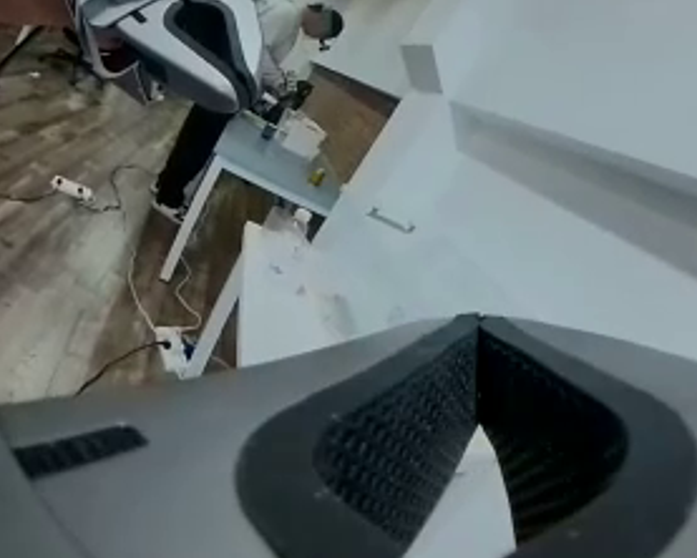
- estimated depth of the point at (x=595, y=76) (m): 0.68
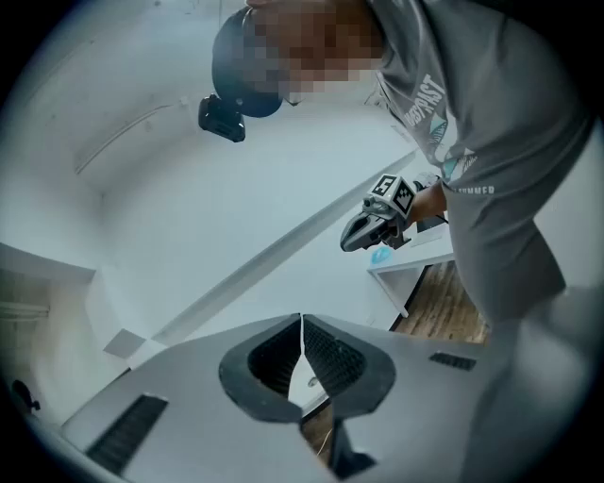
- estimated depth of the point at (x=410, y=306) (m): 1.25
